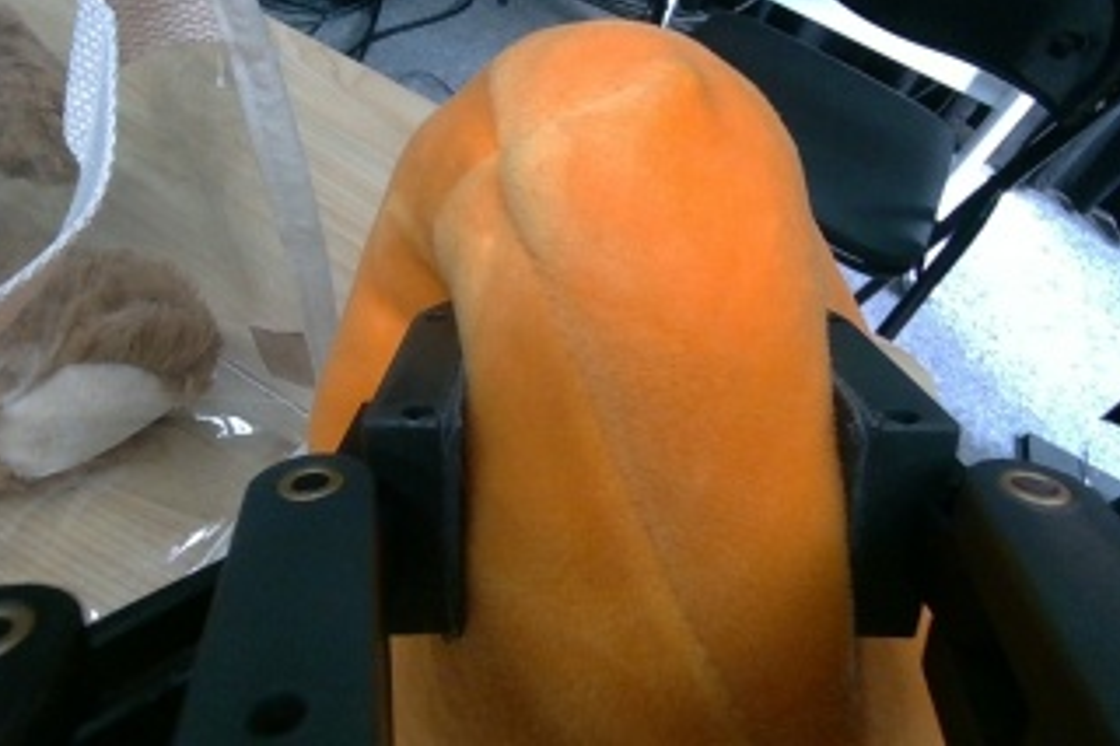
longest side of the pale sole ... 0.045 m.
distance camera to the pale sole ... 0.214 m.
